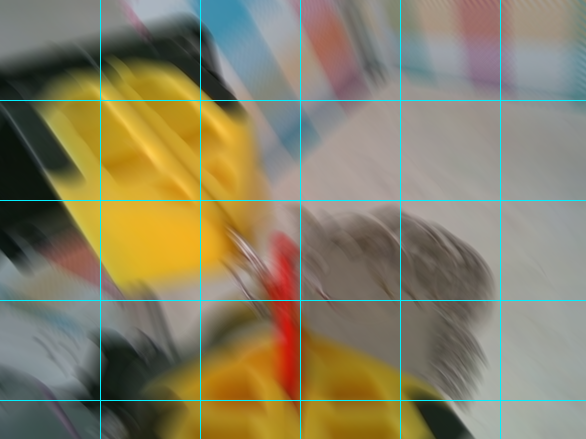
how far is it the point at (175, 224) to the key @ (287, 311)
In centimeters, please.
Around 3.0 centimeters

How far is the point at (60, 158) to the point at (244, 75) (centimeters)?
Around 71.4 centimeters

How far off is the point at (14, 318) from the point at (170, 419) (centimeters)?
Around 46.9 centimeters

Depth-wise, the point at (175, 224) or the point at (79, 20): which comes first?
The point at (175, 224)

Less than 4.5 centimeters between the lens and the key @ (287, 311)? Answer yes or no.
No

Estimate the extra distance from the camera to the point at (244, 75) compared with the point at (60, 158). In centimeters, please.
Around 65.4 centimeters

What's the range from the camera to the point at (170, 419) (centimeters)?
Around 5.8 centimeters

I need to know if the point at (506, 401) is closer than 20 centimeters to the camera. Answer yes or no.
No

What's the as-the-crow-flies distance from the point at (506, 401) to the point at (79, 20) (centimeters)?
Around 44.3 centimeters

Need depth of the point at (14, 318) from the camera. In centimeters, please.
Around 41.1 centimeters

